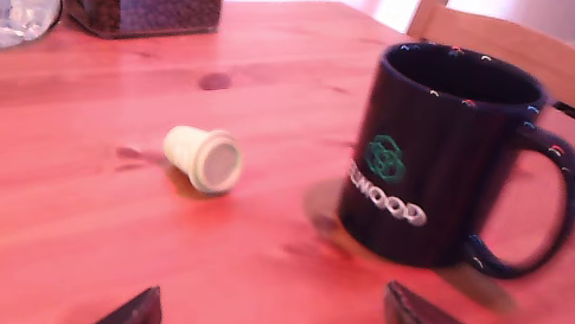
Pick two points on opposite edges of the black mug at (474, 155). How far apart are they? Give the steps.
Real size ≈ 11.5 cm
Opposite edges: (441, 267), (502, 62)
Size in pixels = √((502 - 441)² + (267 - 62)²) = 214 px
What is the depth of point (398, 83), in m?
0.254
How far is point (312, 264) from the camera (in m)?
0.275
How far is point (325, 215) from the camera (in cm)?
31.3
